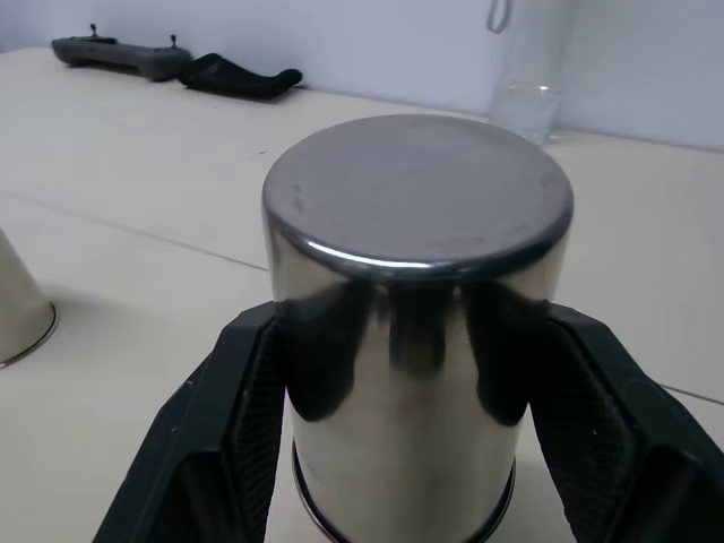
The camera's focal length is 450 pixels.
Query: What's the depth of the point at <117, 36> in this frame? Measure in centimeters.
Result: 75.5cm
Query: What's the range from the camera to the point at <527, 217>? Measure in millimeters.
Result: 67mm
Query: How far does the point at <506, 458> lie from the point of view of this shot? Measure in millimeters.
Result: 91mm
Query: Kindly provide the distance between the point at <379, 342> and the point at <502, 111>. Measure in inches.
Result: 20.2in
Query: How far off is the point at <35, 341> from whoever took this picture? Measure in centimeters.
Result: 22.2cm
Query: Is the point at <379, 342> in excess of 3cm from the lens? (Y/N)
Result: Y
